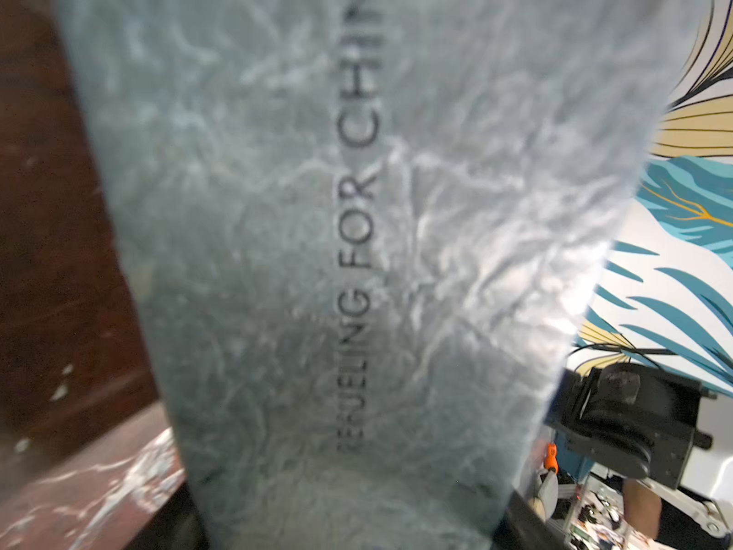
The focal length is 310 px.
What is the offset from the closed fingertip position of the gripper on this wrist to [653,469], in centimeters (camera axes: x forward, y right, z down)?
(19.3, 25.4, 10.8)

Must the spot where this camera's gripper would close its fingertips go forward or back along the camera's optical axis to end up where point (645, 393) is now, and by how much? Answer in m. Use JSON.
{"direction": "forward", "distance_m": 0.211}

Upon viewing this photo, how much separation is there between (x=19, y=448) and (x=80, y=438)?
0.013m

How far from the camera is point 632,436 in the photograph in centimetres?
29.7

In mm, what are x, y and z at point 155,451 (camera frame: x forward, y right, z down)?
(107, -77, 60)

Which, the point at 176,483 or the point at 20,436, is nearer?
the point at 20,436

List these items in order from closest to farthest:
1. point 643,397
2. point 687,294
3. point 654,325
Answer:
1. point 643,397
2. point 687,294
3. point 654,325

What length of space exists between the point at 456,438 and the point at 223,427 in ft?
0.151

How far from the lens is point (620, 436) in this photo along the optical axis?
300 millimetres

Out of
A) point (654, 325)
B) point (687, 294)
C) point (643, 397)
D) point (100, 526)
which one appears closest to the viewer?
point (100, 526)

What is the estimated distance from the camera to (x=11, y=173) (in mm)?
68

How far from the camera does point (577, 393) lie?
0.338 m

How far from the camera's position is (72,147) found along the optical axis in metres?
0.074

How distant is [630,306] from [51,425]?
0.728 meters

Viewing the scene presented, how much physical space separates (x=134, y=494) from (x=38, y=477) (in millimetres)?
31

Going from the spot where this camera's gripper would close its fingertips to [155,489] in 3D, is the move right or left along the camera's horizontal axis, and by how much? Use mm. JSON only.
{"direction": "left", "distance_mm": 71}

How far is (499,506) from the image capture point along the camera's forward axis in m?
0.066

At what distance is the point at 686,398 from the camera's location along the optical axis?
291mm

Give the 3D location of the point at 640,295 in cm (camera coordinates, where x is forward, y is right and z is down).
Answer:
(55.3, 45.3, 3.2)

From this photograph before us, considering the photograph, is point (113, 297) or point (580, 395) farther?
point (580, 395)

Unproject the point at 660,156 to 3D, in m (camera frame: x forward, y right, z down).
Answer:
(0.467, 0.410, -0.157)

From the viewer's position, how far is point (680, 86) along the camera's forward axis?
0.430 meters

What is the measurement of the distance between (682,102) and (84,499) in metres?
0.665

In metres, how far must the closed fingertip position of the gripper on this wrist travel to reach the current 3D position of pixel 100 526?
0.089

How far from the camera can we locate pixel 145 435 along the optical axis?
0.103 m

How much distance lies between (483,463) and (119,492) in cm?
12.0
